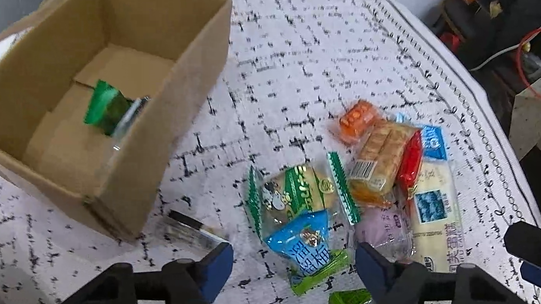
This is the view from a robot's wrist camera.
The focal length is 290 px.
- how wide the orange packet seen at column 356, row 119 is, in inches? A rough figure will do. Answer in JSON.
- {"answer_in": 1}
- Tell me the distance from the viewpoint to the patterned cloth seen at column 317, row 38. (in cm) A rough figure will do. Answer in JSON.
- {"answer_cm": 33}
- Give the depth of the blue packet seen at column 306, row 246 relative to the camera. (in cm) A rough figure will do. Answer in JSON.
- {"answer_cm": 19}
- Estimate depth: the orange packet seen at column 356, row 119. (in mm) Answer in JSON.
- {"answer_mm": 252}
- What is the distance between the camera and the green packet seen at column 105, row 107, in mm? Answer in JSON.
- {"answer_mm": 187}
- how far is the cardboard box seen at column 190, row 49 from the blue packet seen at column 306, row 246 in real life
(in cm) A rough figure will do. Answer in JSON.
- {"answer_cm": 15}
